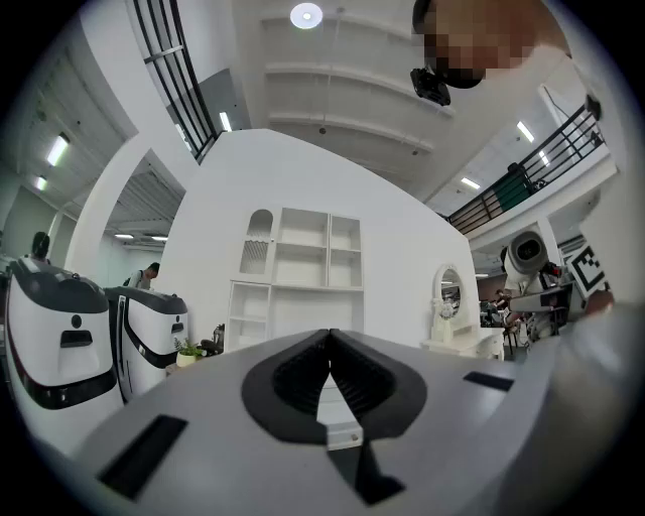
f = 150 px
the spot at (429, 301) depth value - 144.2 cm
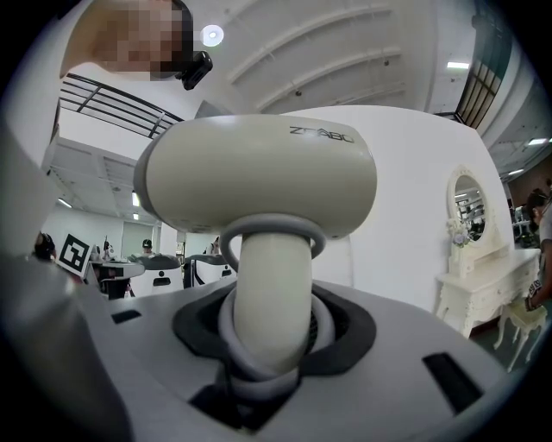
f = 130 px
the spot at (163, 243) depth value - 154.6 cm
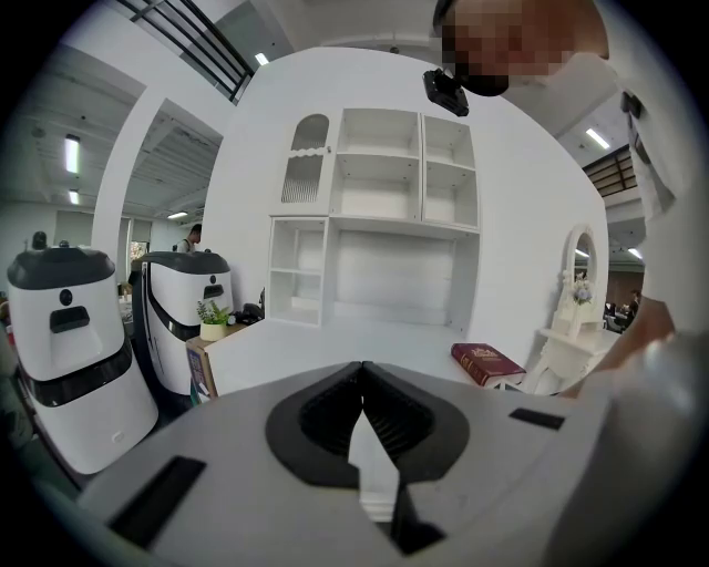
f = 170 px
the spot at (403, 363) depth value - 49.7 cm
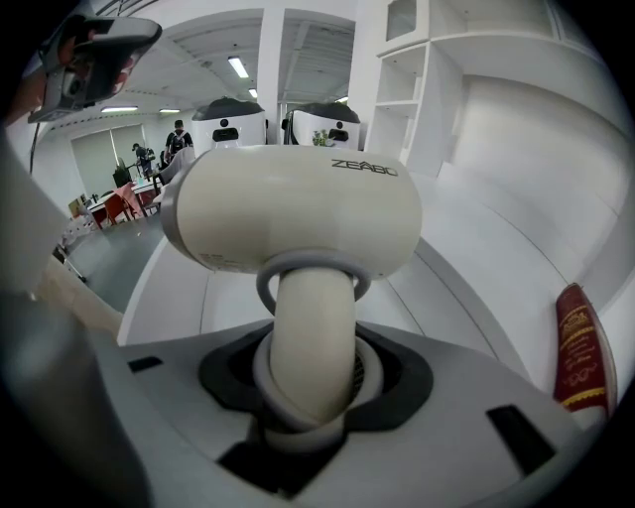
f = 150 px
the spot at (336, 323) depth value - 6.9 cm
